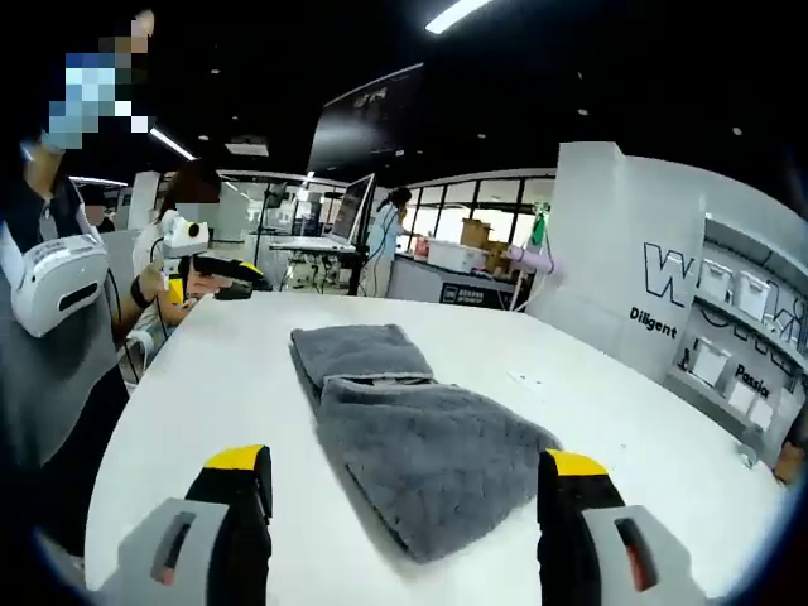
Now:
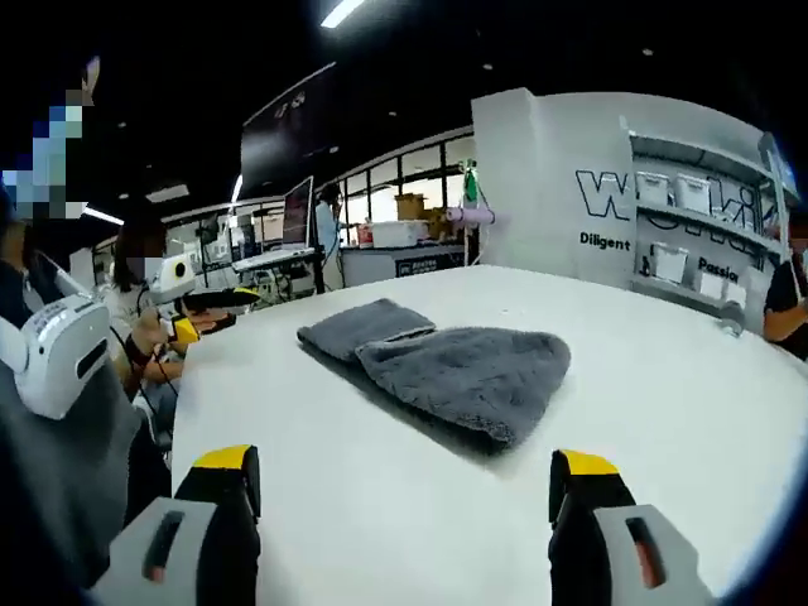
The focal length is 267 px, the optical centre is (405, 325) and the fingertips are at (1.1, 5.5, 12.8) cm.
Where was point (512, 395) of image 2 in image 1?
[460, 501]
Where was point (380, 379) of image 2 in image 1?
[328, 424]
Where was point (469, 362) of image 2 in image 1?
[436, 439]
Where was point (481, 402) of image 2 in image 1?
[416, 499]
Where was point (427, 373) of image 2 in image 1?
[383, 435]
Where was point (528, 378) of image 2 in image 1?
[491, 483]
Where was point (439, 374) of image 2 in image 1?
[398, 441]
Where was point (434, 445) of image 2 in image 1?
[354, 518]
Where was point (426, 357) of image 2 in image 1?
[390, 417]
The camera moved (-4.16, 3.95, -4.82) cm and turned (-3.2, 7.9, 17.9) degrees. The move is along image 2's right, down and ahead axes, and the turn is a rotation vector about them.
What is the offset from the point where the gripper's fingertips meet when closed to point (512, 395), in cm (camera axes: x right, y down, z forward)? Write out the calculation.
In image 1: (460, 501)
Lens distortion: too large to triangulate
Estimated depth: about 20.4 cm
Right of the camera: about 8.9 cm
Down from the camera: about 5.8 cm
Offset = (right, down, depth) - fingertips = (8.9, 5.8, 20.4) - (1.1, 5.5, 12.8) = (7.8, 0.3, 7.6) cm
Would closing now pinch that exact spot? no
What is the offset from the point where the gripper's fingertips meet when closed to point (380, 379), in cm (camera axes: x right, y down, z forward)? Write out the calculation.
In image 1: (328, 424)
Lens distortion: small
With the camera's turn undone = (328, 424) rotated by (3.2, -7.9, -17.9) degrees = (322, 436)
Shift in x = 322 - 380 = -58 px
Pixels from centre = 322 - 405 = -83 px
Depth = (focal length * move right - pixels from centre * move ahead) / shift = (267 * (-4.16) - (-83) * (-4.82)) / (-58) = (-1110.72 - 400.06) / (-58) = -1510.78 / (-58) = 26.0 cm
Right of the camera = (x - centre x) * depth / focal length = (380 - 405) * 26.0 / 267 = -2.4 cm
Down from the camera = (y - centre y) * depth / focal length = (379 - 325) * 26.0 / 267 = 5.3 cm
Offset = (right, down, depth) - fingertips = (-2.4, 5.3, 26.0) - (1.1, 5.5, 12.8) = (-3.5, -0.2, 13.2) cm
Would closing now pinch that exact spot? no
